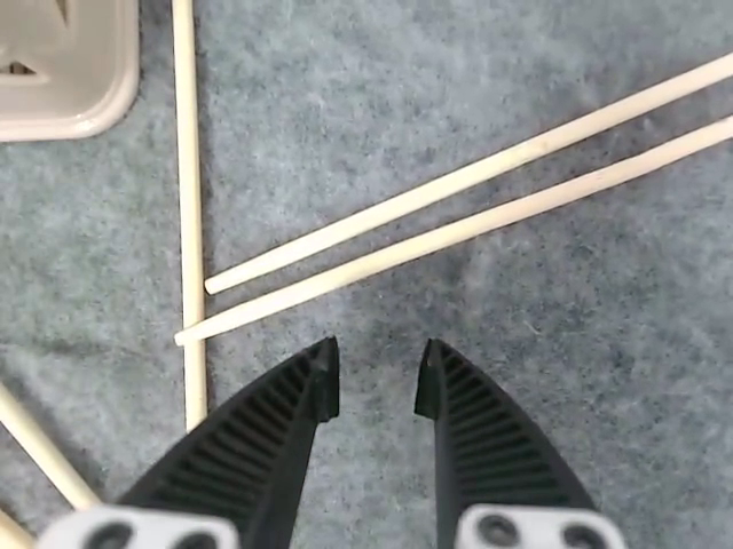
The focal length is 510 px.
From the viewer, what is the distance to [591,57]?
148 mm

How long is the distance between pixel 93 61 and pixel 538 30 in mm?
120

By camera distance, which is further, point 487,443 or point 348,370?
point 348,370

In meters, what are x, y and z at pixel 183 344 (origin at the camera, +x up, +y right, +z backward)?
(-0.020, -0.055, -0.147)

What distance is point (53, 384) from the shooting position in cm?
15.0

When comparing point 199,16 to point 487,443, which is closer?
point 487,443

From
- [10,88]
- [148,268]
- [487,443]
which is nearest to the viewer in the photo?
[487,443]

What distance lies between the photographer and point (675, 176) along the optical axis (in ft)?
0.48

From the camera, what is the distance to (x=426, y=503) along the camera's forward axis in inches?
5.64

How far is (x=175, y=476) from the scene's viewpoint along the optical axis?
8.2cm

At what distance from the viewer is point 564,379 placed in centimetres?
14.4

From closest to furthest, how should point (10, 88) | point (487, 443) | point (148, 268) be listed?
1. point (487, 443)
2. point (10, 88)
3. point (148, 268)

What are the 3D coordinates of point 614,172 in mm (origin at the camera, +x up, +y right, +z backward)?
(29, 66, -144)

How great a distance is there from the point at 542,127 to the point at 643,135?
2.8cm

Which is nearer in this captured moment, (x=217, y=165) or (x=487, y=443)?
(x=487, y=443)

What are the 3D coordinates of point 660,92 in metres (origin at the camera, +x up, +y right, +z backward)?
(0.051, 0.079, -0.145)

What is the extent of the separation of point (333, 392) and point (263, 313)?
1.41 inches

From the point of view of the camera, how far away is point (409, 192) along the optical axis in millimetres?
148

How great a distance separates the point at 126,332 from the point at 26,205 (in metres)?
0.05

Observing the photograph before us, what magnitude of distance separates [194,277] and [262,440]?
7.0cm

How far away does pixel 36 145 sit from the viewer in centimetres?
15.5

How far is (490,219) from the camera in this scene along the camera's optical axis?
145 millimetres
